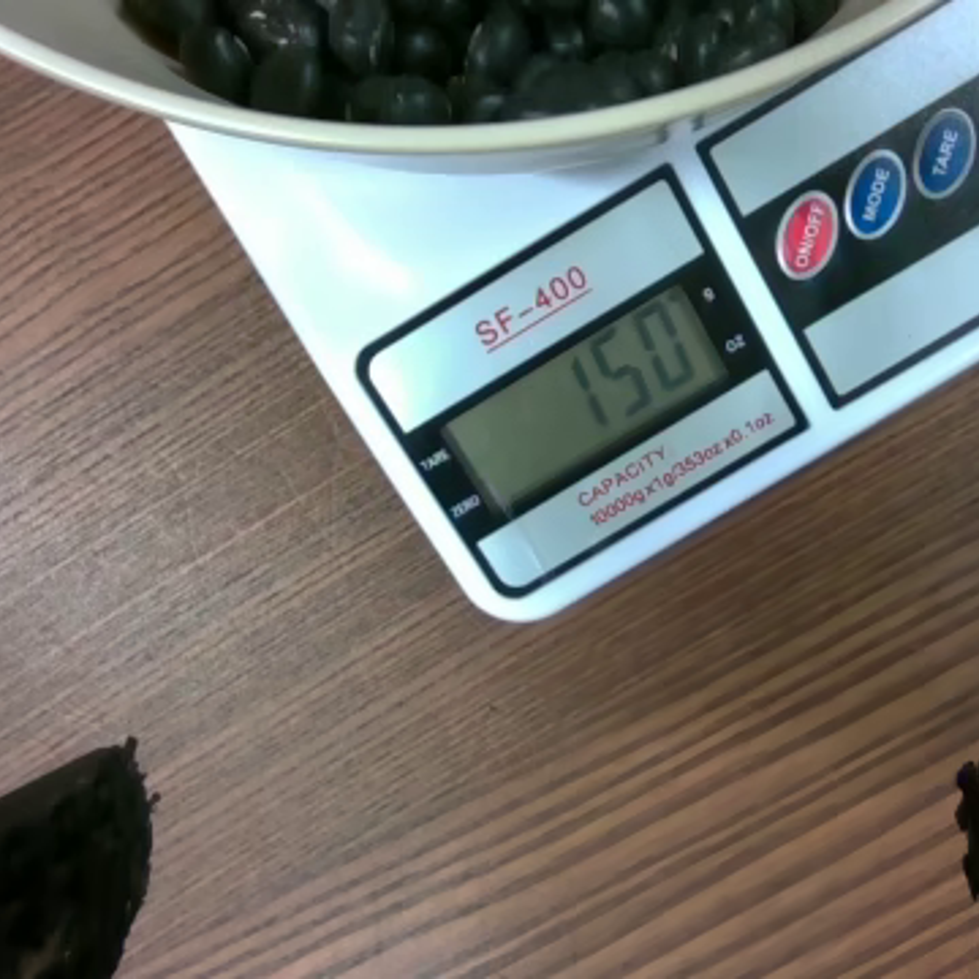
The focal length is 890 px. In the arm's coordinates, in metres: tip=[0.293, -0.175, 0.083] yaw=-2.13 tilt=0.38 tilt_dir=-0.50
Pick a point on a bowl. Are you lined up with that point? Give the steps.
Bowl: at (91, 63)
Spot straight below the gripper: (584, 615)
Gap right in the picture ≈ -0.043 m
Gap up in the picture ≈ 0.073 m
Picture right, in the arm's axes = (cos(yaw), sin(yaw)) = (cos(-2.13), sin(-2.13)) = (-0.531, -0.848)
Picture up, in the arm's axes = (-sin(yaw), cos(yaw)) = (0.848, -0.531)
Move = gap right × picture right + gap up × picture up = -0.043 × (-0.531, -0.848) + 0.073 × (0.848, -0.531) = (0.085, -0.002) m
Goal = tip + move = (0.293, -0.175) + (0.085, -0.002) = (0.378, -0.177) m
Distance to move = √(0.085² + (-0.002)²) = 0.085 m
Lined up (within 0.02 m)? 0.085 ≥ 0.02, so no
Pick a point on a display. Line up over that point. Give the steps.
Display: at (634, 371)
Spot straight below the gripper: (584, 615)
Gap right in the picture ≈ 0.010 m
Gap up in the picture ≈ 0.051 m
Picture right, in the arm's axes = (cos(yaw), sin(yaw)) = (cos(-2.13), sin(-2.13)) = (-0.531, -0.848)
Picture up, in the arm's axes = (-sin(yaw), cos(yaw)) = (0.848, -0.531)
Move = gap right × picture right + gap up × picture up = 0.010 × (-0.531, -0.848) + 0.051 × (0.848, -0.531) = (0.038, -0.036) m
Goal = tip + move = (0.293, -0.175) + (0.038, -0.036) = (0.331, -0.211) m
Distance to move = √(0.038² + (-0.036)²) = 0.052 m
Lined up before the move (within 0.02 m)? 0.052 ≥ 0.02, so no
